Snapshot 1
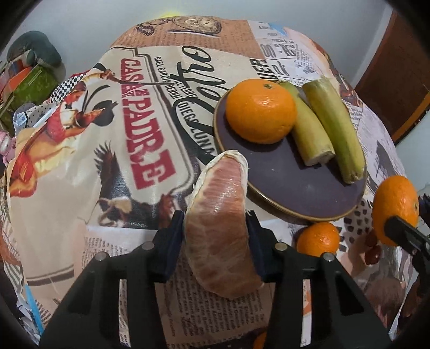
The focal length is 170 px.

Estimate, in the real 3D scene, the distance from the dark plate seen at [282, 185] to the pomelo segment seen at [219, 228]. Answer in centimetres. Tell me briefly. The distance is about 7.2 centimetres.
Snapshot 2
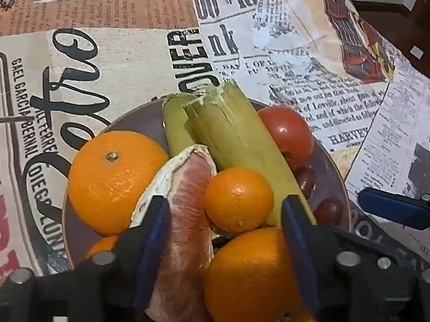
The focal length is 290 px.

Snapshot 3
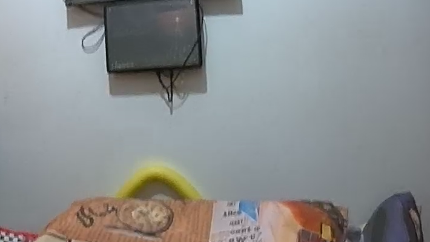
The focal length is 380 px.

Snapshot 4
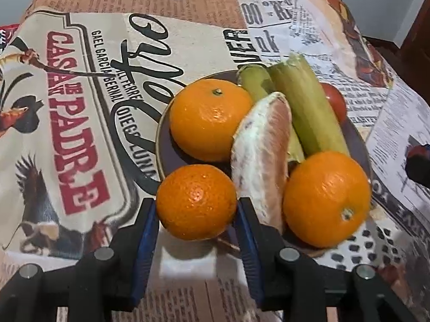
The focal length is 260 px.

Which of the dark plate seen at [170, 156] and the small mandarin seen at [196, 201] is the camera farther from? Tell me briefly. The farther one is the dark plate.
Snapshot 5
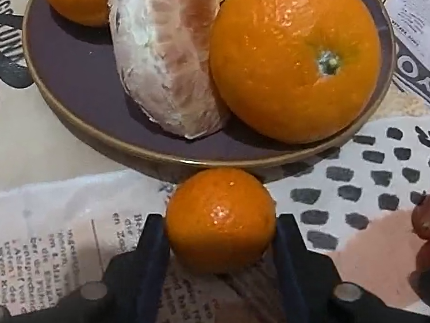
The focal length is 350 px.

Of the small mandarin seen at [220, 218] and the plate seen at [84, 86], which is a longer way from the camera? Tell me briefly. The plate, by depth.
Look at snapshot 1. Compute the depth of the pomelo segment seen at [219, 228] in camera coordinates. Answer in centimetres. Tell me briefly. About 9.6 centimetres.
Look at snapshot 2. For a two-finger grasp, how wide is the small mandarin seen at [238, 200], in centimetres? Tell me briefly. Somewhere near 3.4 centimetres.
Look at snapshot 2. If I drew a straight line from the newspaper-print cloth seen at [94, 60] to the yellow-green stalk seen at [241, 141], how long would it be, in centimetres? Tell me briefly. My estimate is 22.6 centimetres.
